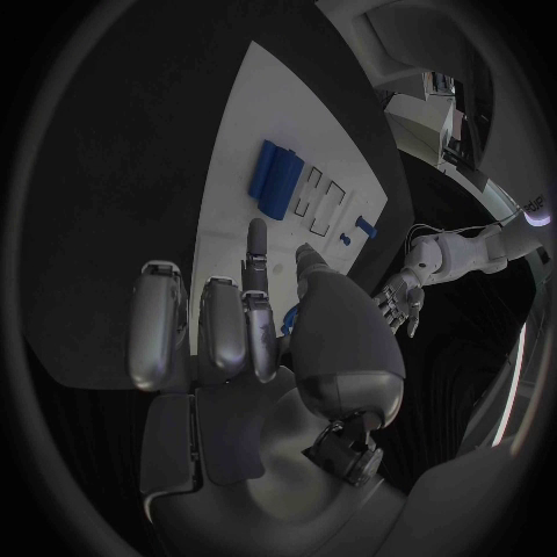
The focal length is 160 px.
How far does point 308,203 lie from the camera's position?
0.654 ft

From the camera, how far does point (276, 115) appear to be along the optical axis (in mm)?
127

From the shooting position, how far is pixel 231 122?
4.47 inches

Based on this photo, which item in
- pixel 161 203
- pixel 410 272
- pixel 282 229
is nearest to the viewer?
pixel 161 203

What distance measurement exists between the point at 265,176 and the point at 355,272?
37.3 centimetres

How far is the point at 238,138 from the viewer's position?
0.125 meters

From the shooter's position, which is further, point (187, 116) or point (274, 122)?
point (274, 122)

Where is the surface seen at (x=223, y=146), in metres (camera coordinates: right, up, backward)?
(-0.049, 0.099, -0.123)

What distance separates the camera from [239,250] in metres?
0.193

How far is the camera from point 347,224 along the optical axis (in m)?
0.277

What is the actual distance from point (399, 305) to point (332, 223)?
27.2cm

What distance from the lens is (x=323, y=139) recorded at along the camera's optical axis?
0.165 metres

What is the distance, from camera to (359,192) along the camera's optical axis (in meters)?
0.247

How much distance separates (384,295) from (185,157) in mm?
460

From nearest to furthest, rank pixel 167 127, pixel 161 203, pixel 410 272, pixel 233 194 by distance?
pixel 167 127, pixel 161 203, pixel 233 194, pixel 410 272

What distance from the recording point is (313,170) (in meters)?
0.178

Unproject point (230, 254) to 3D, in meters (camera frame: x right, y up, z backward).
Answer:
(-0.056, 0.023, -0.189)

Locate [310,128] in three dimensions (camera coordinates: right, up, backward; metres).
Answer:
(0.041, 0.141, -0.150)

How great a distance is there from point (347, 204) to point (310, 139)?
0.423ft

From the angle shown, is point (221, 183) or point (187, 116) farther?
point (221, 183)

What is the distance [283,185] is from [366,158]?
189 millimetres

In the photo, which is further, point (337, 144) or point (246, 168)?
point (337, 144)

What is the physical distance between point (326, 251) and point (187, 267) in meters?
0.240
